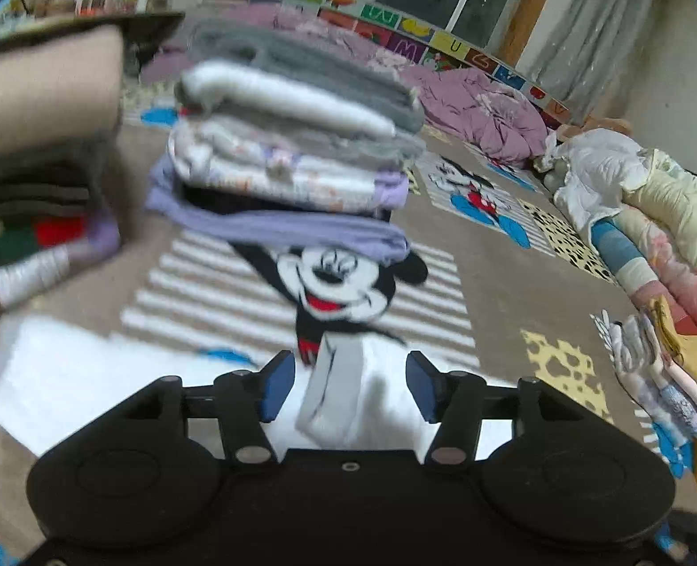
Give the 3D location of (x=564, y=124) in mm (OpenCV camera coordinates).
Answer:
(1067, -785, 1243)

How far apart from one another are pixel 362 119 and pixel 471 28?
4.814 feet

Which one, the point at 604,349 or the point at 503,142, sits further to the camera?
the point at 503,142

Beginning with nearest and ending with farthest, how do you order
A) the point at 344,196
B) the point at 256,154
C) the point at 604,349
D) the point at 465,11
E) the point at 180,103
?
1. the point at 180,103
2. the point at 256,154
3. the point at 344,196
4. the point at 604,349
5. the point at 465,11

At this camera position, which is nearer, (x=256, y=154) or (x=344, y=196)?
(x=256, y=154)

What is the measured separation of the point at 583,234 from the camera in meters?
0.771

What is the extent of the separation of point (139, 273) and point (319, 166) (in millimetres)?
186

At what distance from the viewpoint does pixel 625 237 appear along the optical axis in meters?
0.672

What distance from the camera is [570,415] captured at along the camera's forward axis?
6.9 centimetres

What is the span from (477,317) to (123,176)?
0.435 meters

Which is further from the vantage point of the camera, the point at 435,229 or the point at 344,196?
the point at 435,229

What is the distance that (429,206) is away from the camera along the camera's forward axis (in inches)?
19.91

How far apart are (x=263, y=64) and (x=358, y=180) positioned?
0.144 m

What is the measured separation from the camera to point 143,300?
8.35 inches

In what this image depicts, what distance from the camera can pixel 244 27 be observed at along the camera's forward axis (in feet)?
0.690

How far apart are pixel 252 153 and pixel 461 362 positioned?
26.1 cm

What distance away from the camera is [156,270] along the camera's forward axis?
23.6 cm

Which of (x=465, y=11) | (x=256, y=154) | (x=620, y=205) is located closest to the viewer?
(x=256, y=154)

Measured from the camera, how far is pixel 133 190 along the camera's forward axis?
297mm

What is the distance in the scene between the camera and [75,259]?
0.628 ft

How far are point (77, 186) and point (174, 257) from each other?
107 millimetres

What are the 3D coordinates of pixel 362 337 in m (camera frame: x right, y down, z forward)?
(0.011, 0.043, 0.258)

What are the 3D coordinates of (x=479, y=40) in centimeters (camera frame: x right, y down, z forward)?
(62.9, -116.3, 117.9)
